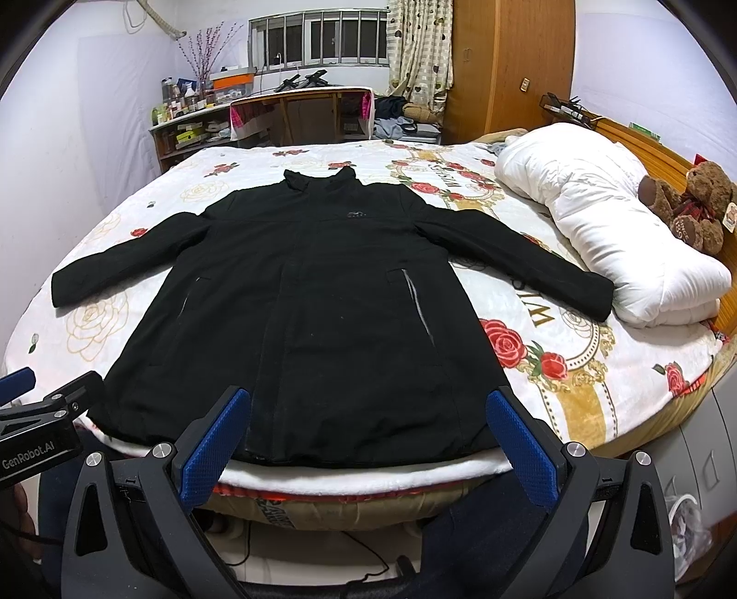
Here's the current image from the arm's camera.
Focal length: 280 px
Out of the spot at pixel <378, 281> and the spot at pixel <252, 443>, the one further from the camera is the spot at pixel <378, 281>.
The spot at pixel <376, 106> lies at roughly 155.2 cm from the camera.
The spot at pixel <553, 379> and the spot at pixel <504, 331> sit about 10.1 cm from each other.
Between the spot at pixel <354, 351> and the spot at pixel <252, 443>, the distance is 14.3 cm.
Looking at the spot at pixel <553, 379> and the spot at pixel <508, 101>, the camera sits closer to the spot at pixel <553, 379>.
The depth of the spot at pixel <504, 331> is 36.5 cm.
From where the picture was taken, the spot at pixel <354, 351> is about 29.9 cm away.
